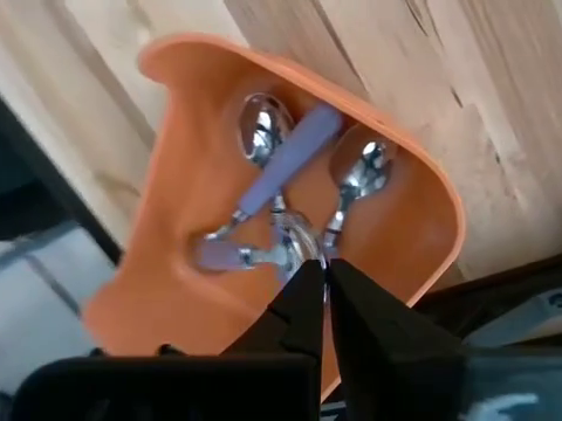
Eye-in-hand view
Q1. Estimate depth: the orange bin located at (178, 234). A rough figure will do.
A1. 266mm.

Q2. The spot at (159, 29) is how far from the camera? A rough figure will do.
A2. 222mm.

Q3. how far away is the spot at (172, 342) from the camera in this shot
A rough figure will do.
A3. 255mm.

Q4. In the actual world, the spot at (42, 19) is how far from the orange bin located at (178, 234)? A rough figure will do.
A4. 162mm.

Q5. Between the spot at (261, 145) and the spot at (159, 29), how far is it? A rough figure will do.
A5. 91mm.

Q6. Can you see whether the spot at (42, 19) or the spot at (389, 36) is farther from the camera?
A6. The spot at (42, 19).

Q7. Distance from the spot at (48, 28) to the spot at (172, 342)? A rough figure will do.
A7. 219mm.

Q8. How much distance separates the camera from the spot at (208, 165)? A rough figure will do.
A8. 244mm.

